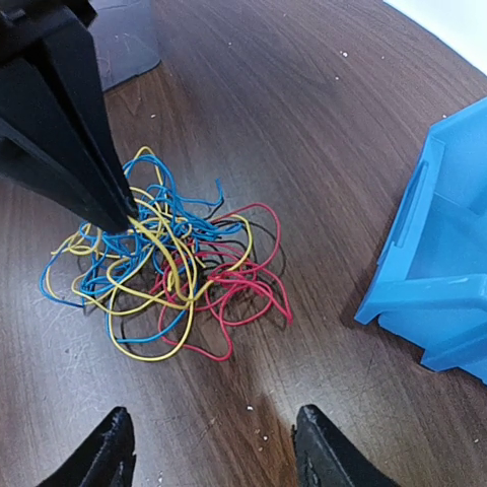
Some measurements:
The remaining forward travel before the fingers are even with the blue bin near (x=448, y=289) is 3.8 centimeters.
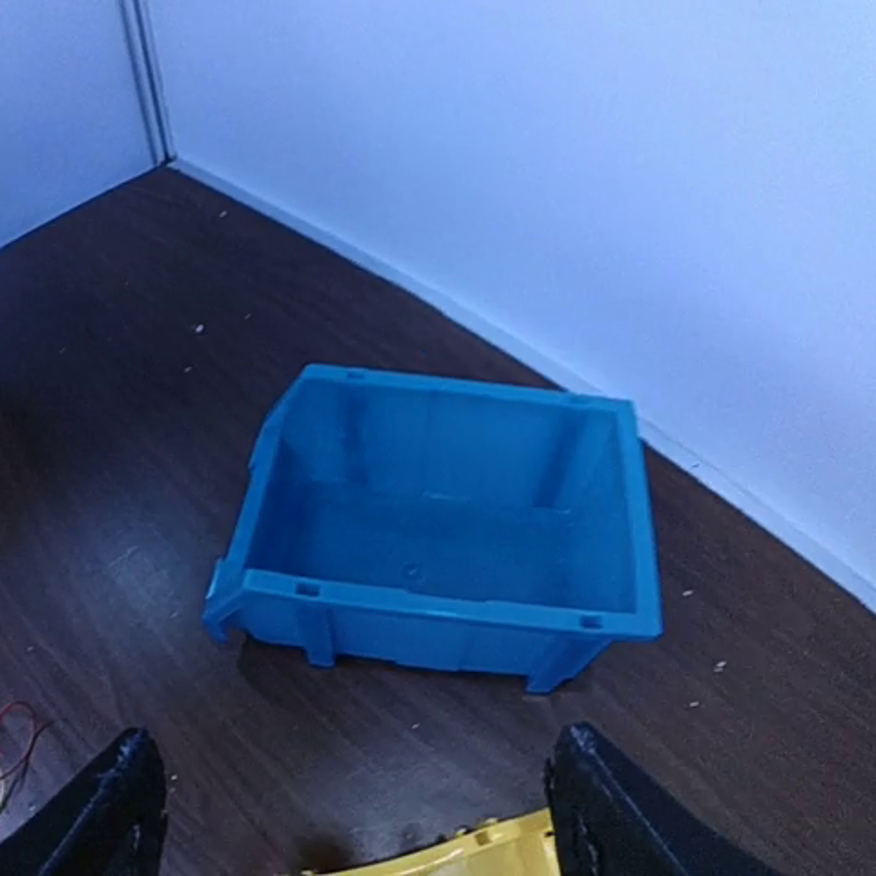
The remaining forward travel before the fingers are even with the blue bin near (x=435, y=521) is 30.7 centimeters.
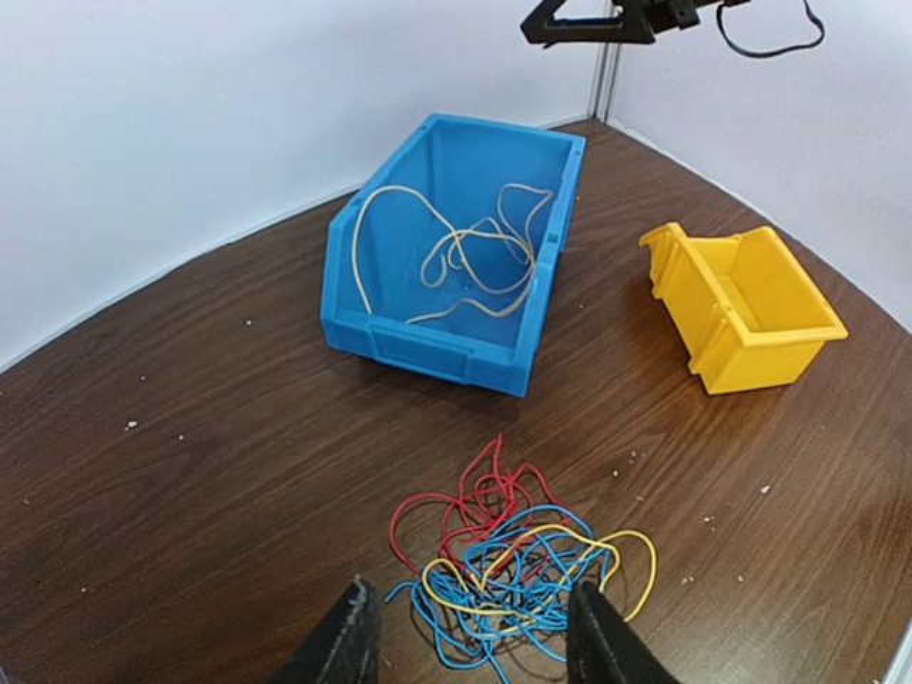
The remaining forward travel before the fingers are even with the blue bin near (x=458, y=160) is 42.6 centimeters.
